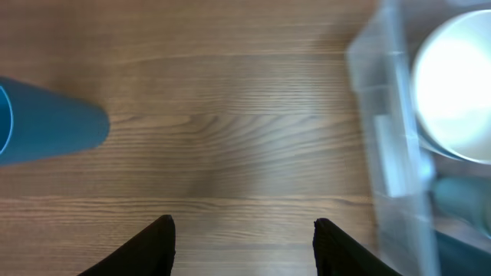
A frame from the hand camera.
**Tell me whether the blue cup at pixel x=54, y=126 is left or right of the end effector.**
Left.

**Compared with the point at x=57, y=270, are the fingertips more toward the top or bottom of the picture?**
Top.

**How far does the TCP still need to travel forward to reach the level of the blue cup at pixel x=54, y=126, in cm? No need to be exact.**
16 centimeters.

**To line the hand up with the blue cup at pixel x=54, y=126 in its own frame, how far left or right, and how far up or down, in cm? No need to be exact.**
20 centimeters to the left, then 3 centimeters down.

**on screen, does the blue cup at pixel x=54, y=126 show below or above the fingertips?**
Above.

